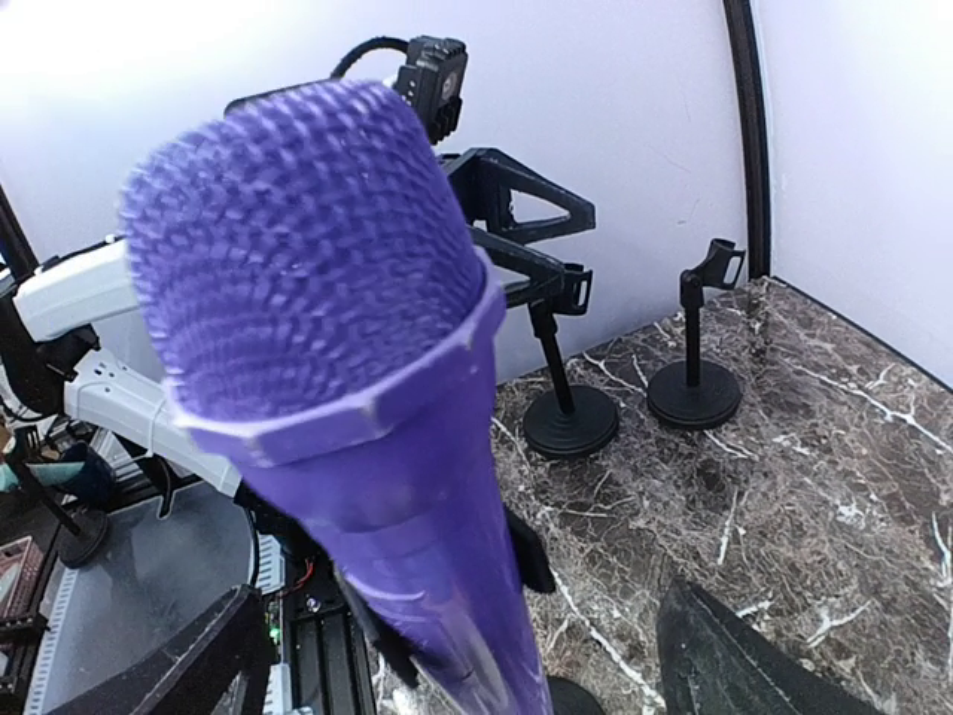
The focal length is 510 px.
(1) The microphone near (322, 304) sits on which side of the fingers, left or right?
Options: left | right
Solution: left
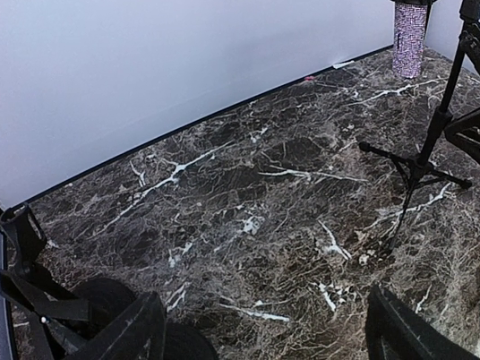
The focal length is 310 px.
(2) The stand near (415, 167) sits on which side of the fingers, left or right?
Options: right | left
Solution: right
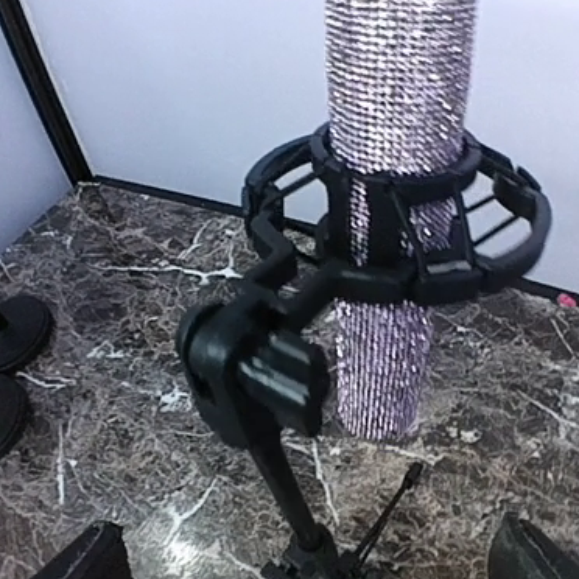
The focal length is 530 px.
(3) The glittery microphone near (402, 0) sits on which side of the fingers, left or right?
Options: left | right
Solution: right
